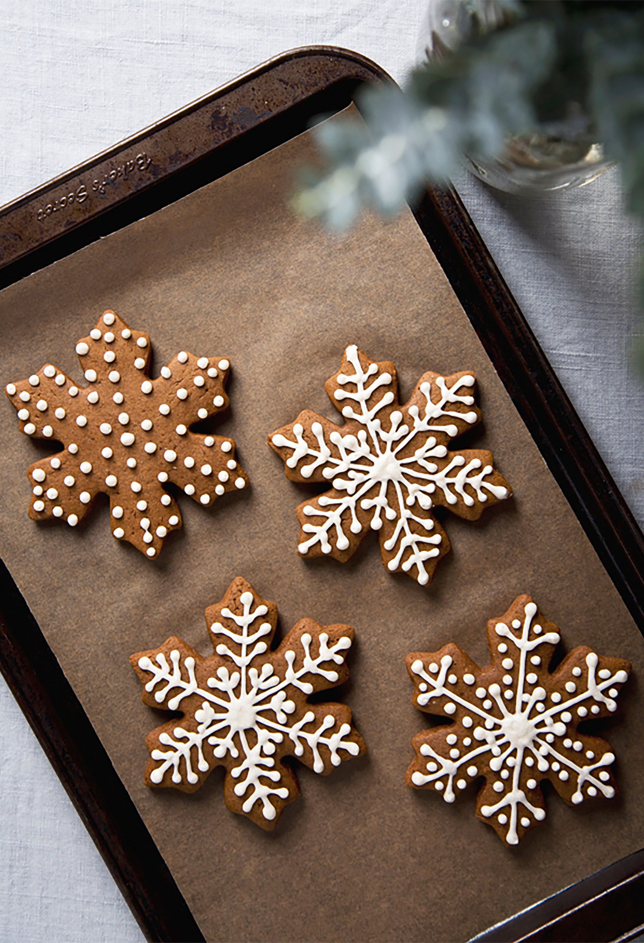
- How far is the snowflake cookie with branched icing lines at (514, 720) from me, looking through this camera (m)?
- Approx. 0.479 meters.
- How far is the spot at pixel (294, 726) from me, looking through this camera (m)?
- Approx. 0.479 meters.
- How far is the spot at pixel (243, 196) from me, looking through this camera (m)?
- Approx. 0.488 meters.
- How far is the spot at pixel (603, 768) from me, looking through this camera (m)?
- Approx. 0.477 meters.
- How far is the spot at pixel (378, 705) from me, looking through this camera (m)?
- Approx. 0.485 meters.
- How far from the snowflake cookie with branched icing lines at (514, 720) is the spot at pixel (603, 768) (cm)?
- Approx. 4.1 centimeters.
